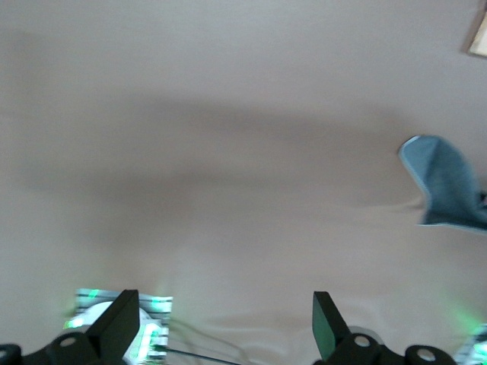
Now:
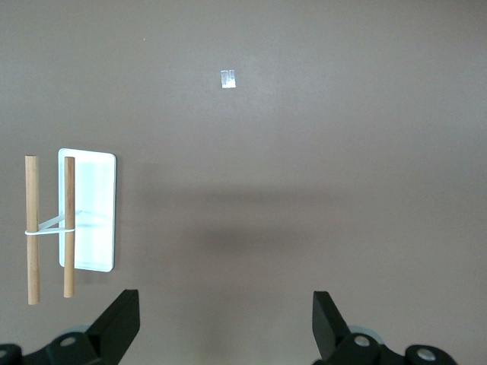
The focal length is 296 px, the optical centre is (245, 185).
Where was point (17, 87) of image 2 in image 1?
out of view
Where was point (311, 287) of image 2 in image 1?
[227, 208]
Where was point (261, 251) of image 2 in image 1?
[174, 164]
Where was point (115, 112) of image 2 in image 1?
out of view
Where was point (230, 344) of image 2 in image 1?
[136, 257]
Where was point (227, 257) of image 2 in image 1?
[134, 167]
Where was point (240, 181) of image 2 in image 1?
[152, 76]
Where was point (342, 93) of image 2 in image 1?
out of view
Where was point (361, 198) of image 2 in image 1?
[293, 119]
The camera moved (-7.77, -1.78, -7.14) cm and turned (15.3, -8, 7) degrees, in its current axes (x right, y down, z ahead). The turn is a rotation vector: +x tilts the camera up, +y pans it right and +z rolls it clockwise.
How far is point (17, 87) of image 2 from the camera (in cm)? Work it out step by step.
In image 1: out of view, so can't triangulate
Depth ≈ 53.2 cm
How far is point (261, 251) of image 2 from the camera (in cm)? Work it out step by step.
In image 1: (174, 164)
Lens distortion: small
Without the rotation = (174, 164) rotated by (-15.3, 8, -7) degrees = (219, 250)
Shift in x = 219 − 261 = -42 px
Pixels from centre = 219 − 245 = -26 px
Depth = (focal length × move right − pixels from centre × move ahead) ÷ shift = (296 × (-7.77) − (-26) × (-7.14)) ÷ (-42) = (-2299.92 − 185.64) ÷ (-42) = -2485.56 ÷ (-42) = 59.2 cm
